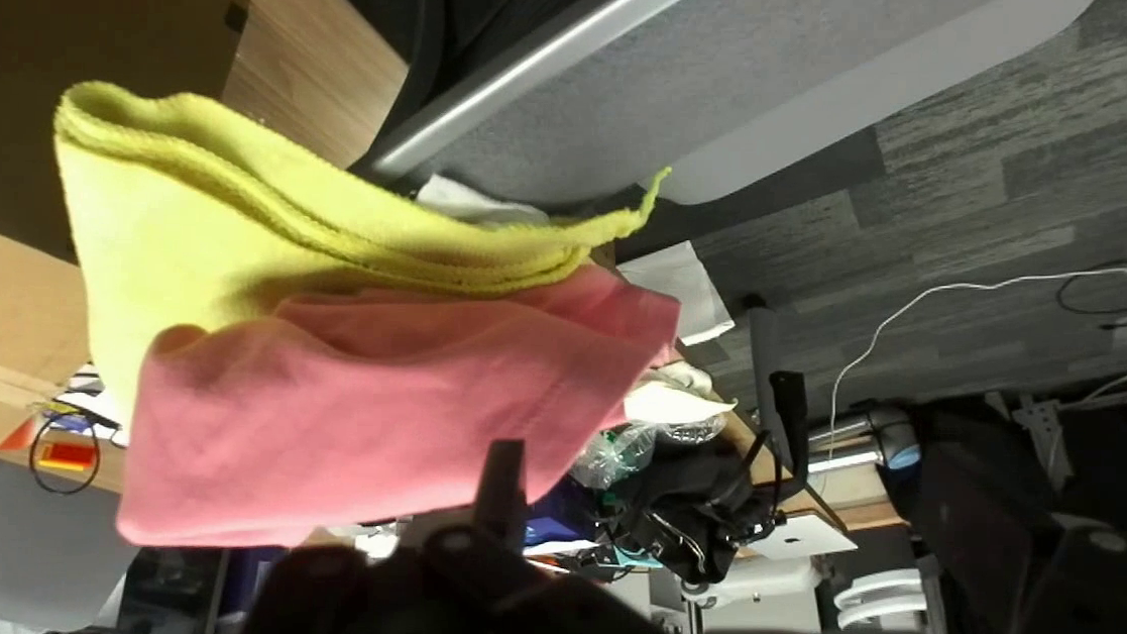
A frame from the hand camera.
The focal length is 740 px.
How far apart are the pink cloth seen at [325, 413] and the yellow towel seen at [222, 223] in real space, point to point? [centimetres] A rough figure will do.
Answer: ~8 centimetres
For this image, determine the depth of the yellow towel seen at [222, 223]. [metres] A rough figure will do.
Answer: ~0.23 metres
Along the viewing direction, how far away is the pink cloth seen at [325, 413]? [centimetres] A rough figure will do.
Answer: ~19 centimetres
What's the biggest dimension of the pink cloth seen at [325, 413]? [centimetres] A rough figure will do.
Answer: ~14 centimetres
